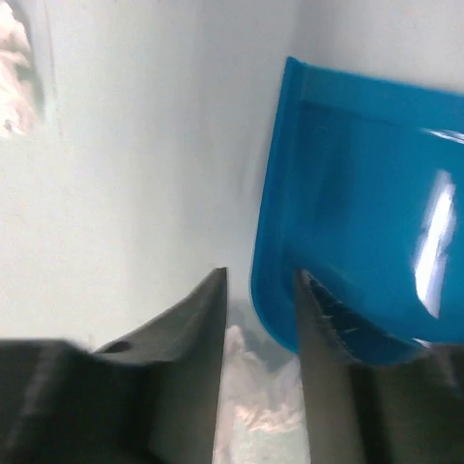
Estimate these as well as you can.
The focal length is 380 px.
From the fingertips, the distance to the blue dustpan comes to 70 mm.
